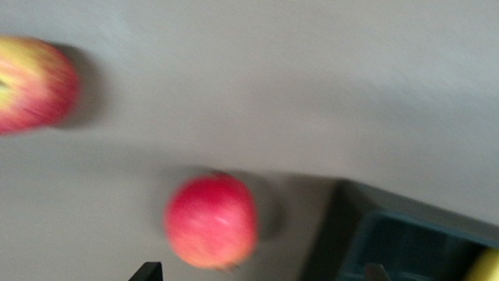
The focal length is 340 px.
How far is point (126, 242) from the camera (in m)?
0.331
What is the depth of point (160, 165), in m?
0.316
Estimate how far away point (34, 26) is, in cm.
27.9
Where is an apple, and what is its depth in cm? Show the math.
Pixel: (32, 82)
Edge pixels: (40, 40), (40, 127)
Size in pixels = 127 - 40 = 87 px
Actual size ≈ 6.4 cm
Depth = focal length × actual size / size in pixels = 340 × 6.4 / 87 = 25.0 cm
